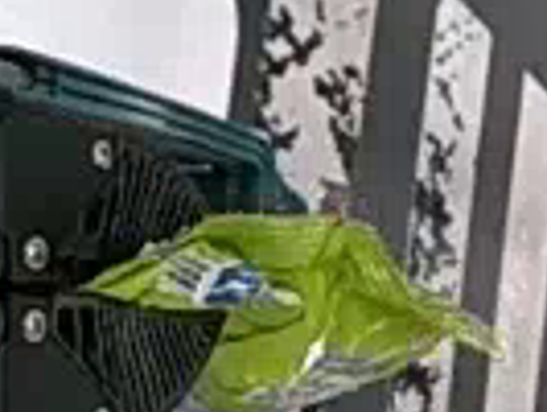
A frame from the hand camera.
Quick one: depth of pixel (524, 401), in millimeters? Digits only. 3285
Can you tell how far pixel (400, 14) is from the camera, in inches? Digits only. 92.5
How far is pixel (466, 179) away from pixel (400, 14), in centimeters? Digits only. 62.5
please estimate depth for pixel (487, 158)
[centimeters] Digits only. 288.2
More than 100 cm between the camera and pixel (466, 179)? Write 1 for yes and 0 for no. 1
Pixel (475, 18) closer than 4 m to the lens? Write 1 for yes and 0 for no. 1
